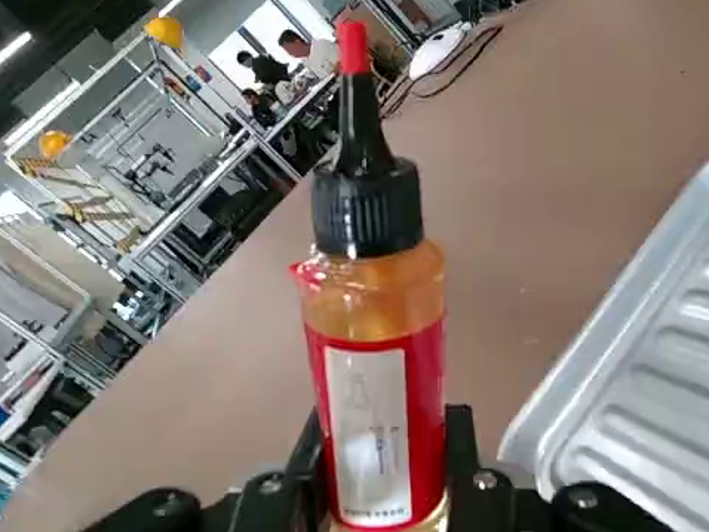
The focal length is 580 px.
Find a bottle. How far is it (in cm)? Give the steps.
Location: (371, 277)
Edge pixels: (301, 304), (443, 299)
Size in pixels = √((443 − 301)² + (304 − 299)²) = 142 px
Physical size ≈ 2.9 cm
Distance = focal length × physical size / size in pixels = 580 × 2.9 / 142 = 11.8 cm
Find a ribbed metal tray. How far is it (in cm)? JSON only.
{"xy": [690, 399], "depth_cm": 20.3}
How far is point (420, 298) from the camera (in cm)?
11.1
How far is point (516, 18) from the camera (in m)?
0.885
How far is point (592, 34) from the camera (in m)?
0.583
